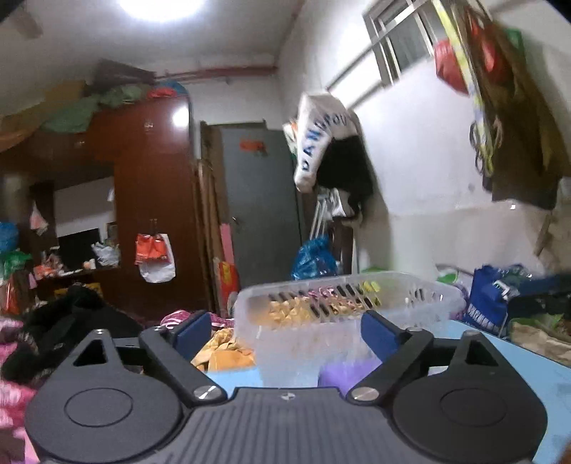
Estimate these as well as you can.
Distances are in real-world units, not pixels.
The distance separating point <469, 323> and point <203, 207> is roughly 2.54 meters.
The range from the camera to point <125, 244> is 2.19 meters.
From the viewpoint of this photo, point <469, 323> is 0.72 meters away.
